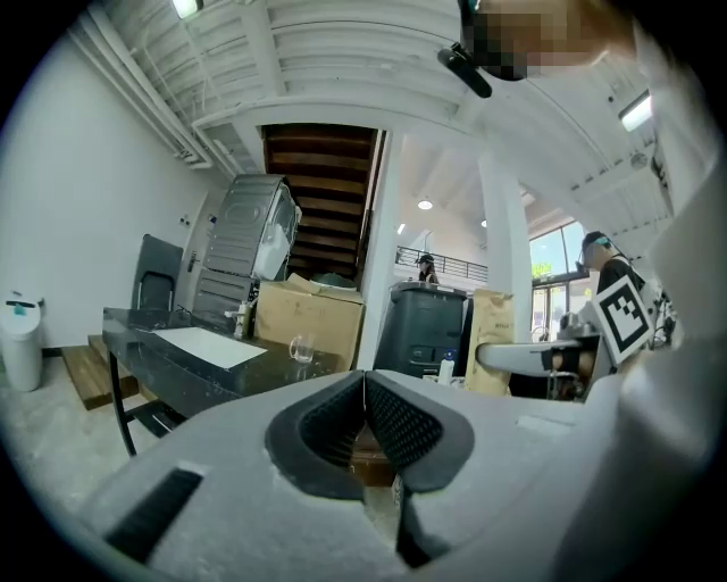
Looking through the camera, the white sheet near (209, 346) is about 19.1 inches away.
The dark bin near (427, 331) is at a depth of 43.8 inches.
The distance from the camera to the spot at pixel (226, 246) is 41.9 inches.
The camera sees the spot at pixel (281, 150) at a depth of 63.2 inches.
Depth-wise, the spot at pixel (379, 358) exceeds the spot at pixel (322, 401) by 49.6 inches.
